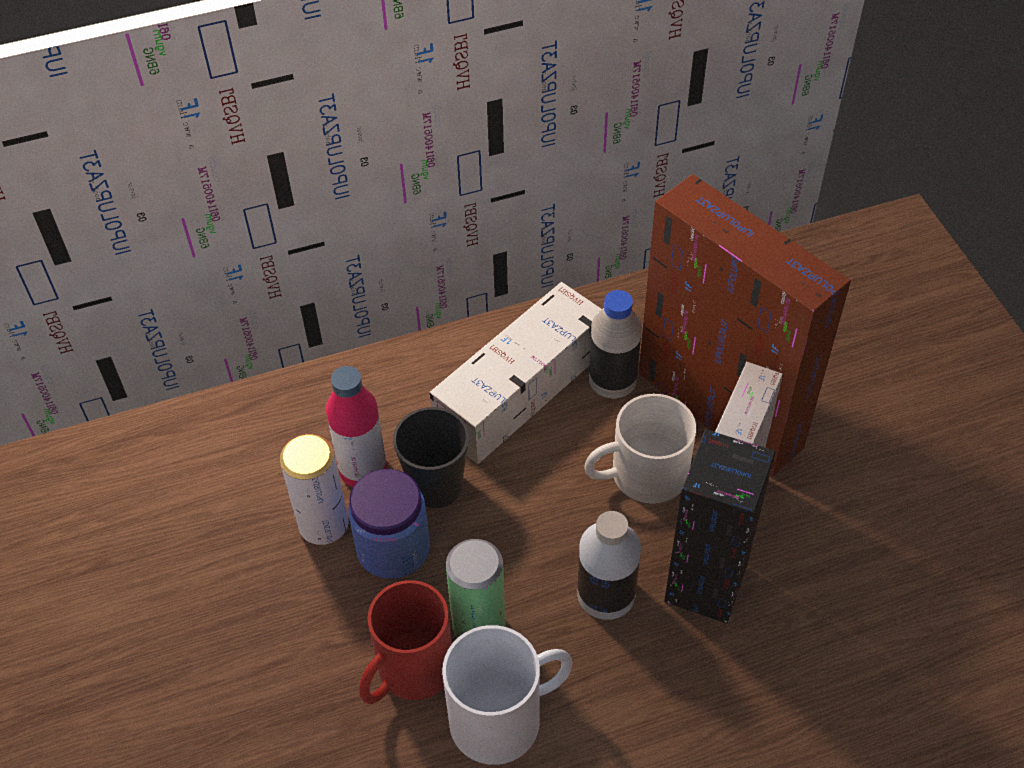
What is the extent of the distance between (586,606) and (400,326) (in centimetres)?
68.6

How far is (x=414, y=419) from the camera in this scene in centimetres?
139.8

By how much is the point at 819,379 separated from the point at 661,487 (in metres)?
0.197

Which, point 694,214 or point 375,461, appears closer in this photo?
point 694,214

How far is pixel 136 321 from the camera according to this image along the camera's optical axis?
1729 millimetres

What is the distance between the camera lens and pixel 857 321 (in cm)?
157.6

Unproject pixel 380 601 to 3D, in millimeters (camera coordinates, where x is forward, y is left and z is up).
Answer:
(1260, 124, -204)

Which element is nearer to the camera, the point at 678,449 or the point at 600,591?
the point at 600,591

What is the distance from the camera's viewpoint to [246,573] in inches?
54.59

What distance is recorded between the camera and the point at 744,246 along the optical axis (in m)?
1.274

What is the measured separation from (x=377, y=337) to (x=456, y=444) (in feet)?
1.744

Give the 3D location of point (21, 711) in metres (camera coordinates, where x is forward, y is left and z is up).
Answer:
(1.299, 0.475, -0.317)

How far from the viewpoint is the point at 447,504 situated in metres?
1.430

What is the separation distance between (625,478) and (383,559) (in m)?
0.270

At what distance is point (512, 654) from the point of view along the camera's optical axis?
125.2 centimetres

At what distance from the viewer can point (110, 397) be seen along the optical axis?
1.824 metres

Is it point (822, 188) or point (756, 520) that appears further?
point (822, 188)
